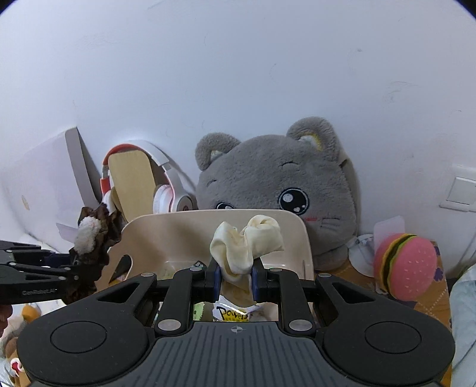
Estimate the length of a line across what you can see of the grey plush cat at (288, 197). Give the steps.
True size ≈ 17.7 cm
Endpoints: (226, 208), (349, 188)
Size in the image = √((349 − 226)² + (208 − 188)²) = 125 px
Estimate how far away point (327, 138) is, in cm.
25.4
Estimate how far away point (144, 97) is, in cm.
33.1
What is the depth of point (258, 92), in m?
0.276
